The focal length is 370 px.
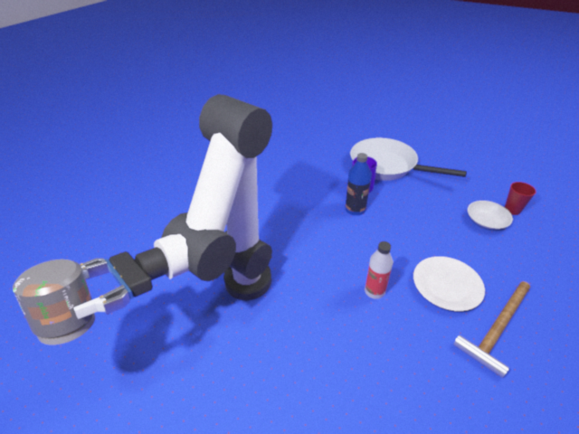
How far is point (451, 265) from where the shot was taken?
101.2 cm

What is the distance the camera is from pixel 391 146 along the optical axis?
1444mm

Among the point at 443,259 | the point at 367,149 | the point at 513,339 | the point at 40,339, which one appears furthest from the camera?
the point at 367,149

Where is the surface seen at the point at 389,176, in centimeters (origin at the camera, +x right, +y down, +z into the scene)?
(34.7, -14.0, 129.3)

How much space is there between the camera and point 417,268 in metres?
1.00

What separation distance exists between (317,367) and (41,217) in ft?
3.32

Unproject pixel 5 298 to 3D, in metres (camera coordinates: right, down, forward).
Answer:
(-0.743, 0.215, 0.977)

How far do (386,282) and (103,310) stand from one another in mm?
631

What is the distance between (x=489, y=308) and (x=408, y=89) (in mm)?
1303

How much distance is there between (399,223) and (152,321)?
0.76 metres

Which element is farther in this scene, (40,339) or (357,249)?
(357,249)

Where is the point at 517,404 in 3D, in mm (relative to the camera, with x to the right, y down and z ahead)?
(462, 381, 756)

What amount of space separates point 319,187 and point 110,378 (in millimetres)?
830

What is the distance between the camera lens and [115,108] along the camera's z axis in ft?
5.86

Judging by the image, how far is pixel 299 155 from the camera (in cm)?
145.5

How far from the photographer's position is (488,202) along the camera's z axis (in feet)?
3.88

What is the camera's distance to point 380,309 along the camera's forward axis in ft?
3.04

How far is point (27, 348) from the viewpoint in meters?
0.87

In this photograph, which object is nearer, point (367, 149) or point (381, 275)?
point (381, 275)

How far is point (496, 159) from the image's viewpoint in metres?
1.40

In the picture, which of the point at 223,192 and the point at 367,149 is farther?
the point at 367,149

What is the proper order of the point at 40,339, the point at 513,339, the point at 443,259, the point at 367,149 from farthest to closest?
the point at 367,149, the point at 443,259, the point at 513,339, the point at 40,339

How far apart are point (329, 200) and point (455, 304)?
505 mm
